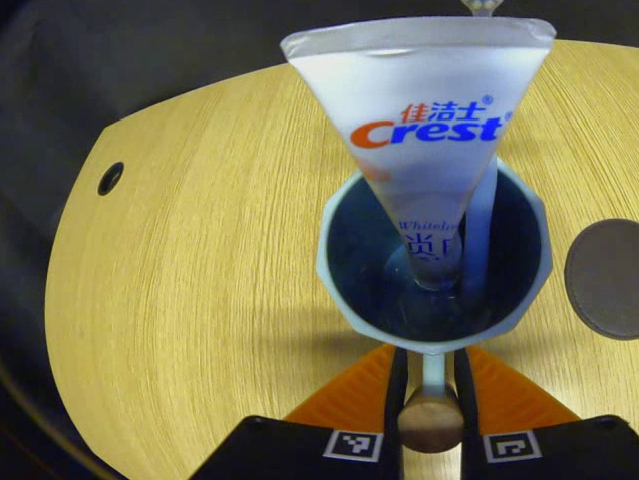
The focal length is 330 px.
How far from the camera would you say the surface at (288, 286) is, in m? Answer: 0.270 m
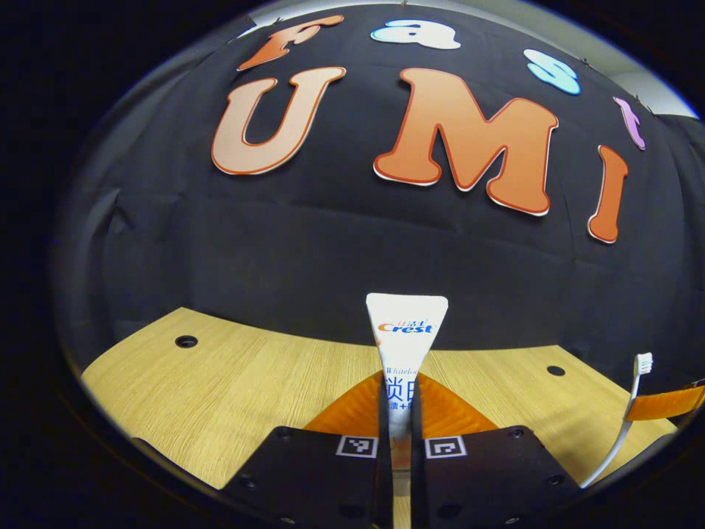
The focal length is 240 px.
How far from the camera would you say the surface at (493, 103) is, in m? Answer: 0.340 m
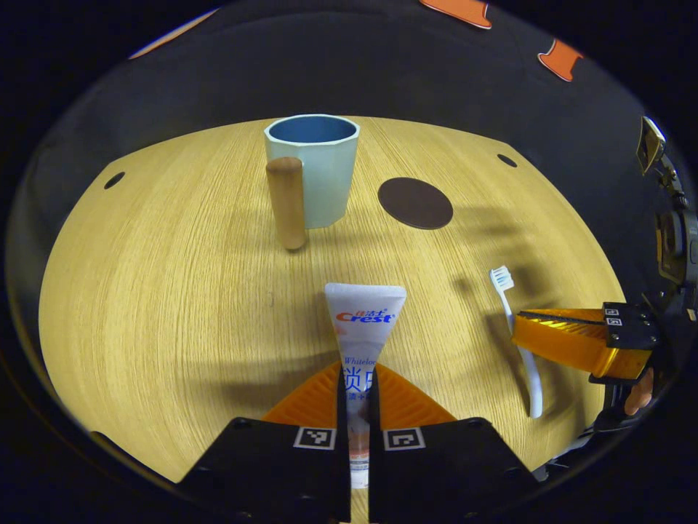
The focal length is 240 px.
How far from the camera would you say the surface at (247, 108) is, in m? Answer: 0.349 m
